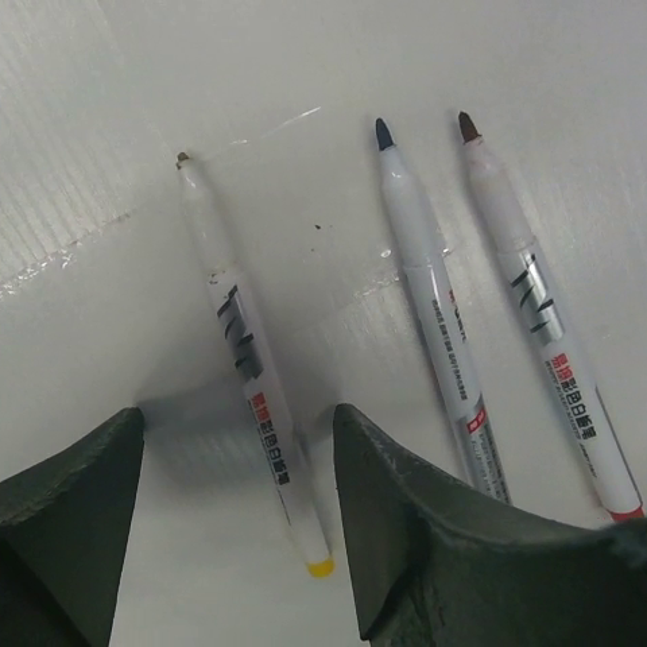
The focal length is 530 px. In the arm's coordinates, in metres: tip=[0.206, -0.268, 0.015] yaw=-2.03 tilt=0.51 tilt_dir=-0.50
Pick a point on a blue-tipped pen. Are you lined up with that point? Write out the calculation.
Blue-tipped pen: pixel (437, 324)
Going straight down, the gripper lands at: (238, 413)
Error right in the image ≈ 0.052 m
Error up in the image ≈ 0.029 m
Image right, in the arm's axes = (cos(yaw), sin(yaw)) = (cos(-2.03), sin(-2.03)) = (-0.443, -0.896)
Image up, in the arm's axes = (-sin(yaw), cos(yaw)) = (0.896, -0.443)
Move = error right × image right + error up × image up = 0.052 × (-0.443, -0.896) + 0.029 × (0.896, -0.443) = (0.003, -0.059) m
Target = tip + move = (0.206, -0.268) + (0.003, -0.059) = (0.209, -0.327) m
Length of the move = √(0.003² + (-0.059)²) = 0.059 m
Lined up (within 0.02 m)? 0.059 ≥ 0.02, so no
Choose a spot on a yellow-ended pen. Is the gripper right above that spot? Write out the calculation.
Yellow-ended pen: pixel (241, 344)
Going straight down, the gripper lands at: (238, 413)
Error right in the image ≈ 0.002 m
Error up in the image ≈ 0.023 m
Image right, in the arm's axes = (cos(yaw), sin(yaw)) = (cos(-2.03), sin(-2.03)) = (-0.443, -0.896)
Image up, in the arm's axes = (-sin(yaw), cos(yaw)) = (0.896, -0.443)
Move = error right × image right + error up × image up = 0.002 × (-0.443, -0.896) + 0.023 × (0.896, -0.443) = (0.020, -0.012) m
Target = tip + move = (0.206, -0.268) + (0.020, -0.012) = (0.226, -0.280) m
Length of the move = √(0.020² + (-0.012)²) = 0.023 m
Lined up (within 0.02 m)? 0.023 ≥ 0.02, so no
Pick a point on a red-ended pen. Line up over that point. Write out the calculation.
Red-ended pen: pixel (542, 332)
Going straight down, the gripper lands at: (238, 413)
Error right in the image ≈ 0.081 m
Error up in the image ≈ 0.026 m
Image right, in the arm's axes = (cos(yaw), sin(yaw)) = (cos(-2.03), sin(-2.03)) = (-0.443, -0.896)
Image up, in the arm's axes = (-sin(yaw), cos(yaw)) = (0.896, -0.443)
Move = error right × image right + error up × image up = 0.081 × (-0.443, -0.896) + 0.026 × (0.896, -0.443) = (-0.013, -0.084) m
Target = tip + move = (0.206, -0.268) + (-0.013, -0.084) = (0.193, -0.352) m
Length of the move = √((-0.013)² + (-0.084)²) = 0.085 m
Lined up to begin with (within 0.02 m)? 0.085 ≥ 0.02, so no
